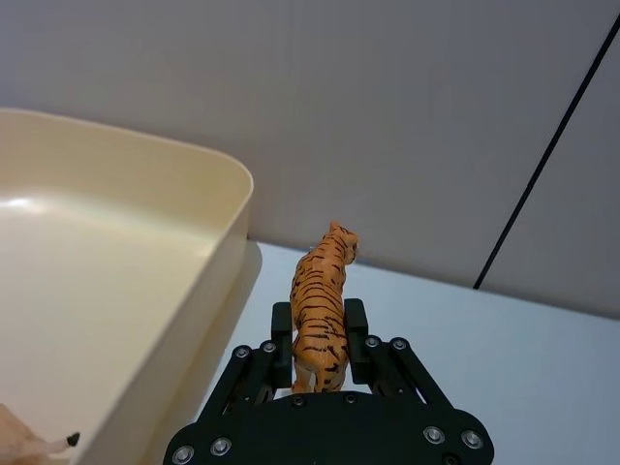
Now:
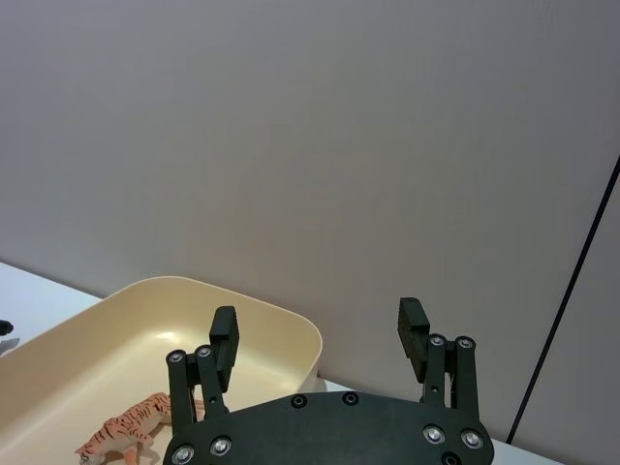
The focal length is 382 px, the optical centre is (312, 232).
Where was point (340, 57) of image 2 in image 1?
out of view
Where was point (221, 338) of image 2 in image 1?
on the gripper
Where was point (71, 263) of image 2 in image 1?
out of view
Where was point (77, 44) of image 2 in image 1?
out of view
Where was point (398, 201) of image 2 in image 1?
out of view
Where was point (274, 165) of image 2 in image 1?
out of view
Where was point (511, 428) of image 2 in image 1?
[479, 274]
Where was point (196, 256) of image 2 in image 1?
[45, 75]
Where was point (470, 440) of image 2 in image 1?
on the gripper
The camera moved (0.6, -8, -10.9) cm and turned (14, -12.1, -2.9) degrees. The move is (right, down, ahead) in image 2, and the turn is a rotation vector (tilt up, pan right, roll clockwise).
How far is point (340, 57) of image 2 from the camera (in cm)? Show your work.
Same point in image 1: out of view, so can't triangulate
Estimated depth ≈ 32.7 cm
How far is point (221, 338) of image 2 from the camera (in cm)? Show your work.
Same point in image 1: it moves with the camera, so can't triangulate
Estimated depth ≈ 15.8 cm
